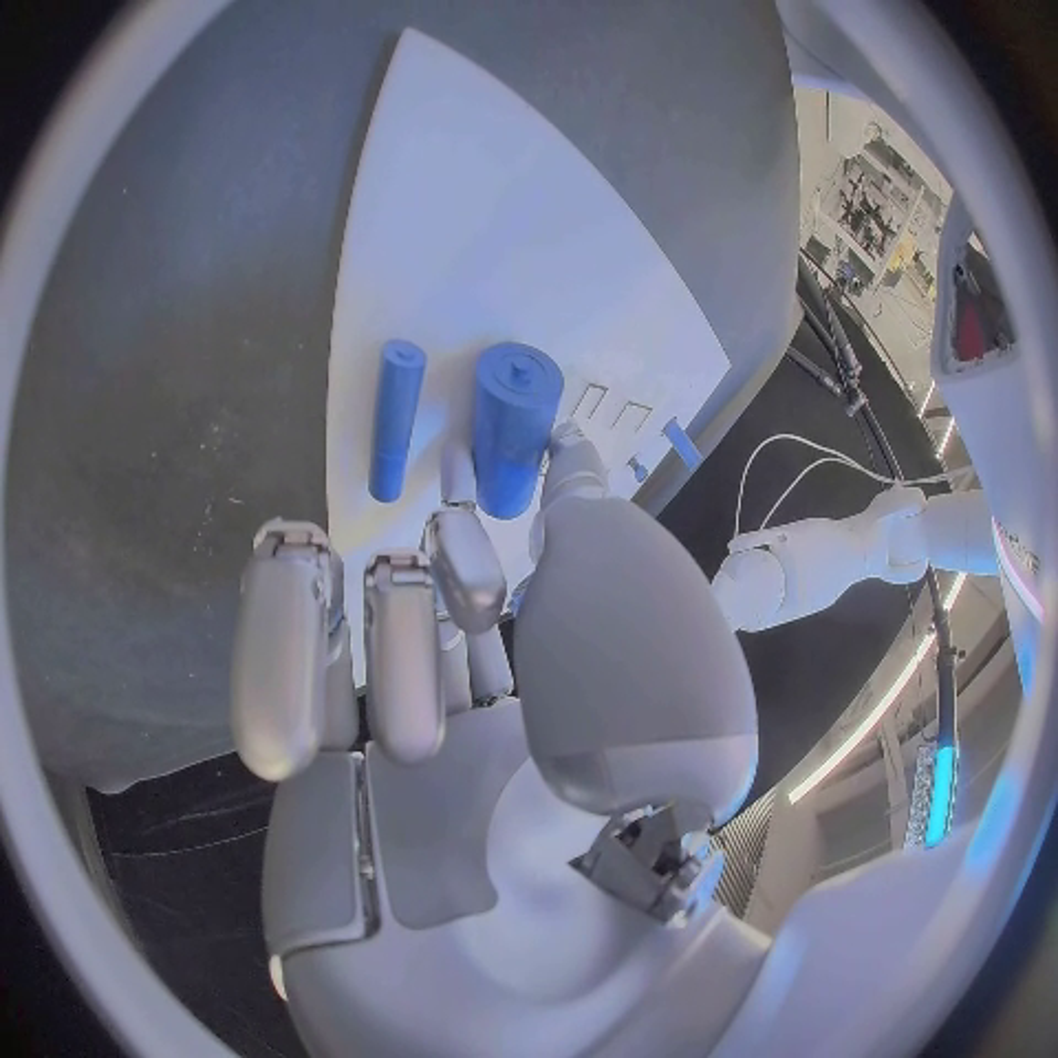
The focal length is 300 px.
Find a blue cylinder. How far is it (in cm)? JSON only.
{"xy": [402, 369], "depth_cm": 7.7}
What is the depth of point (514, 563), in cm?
29.5
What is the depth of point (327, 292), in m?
0.065
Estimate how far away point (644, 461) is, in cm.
31.4
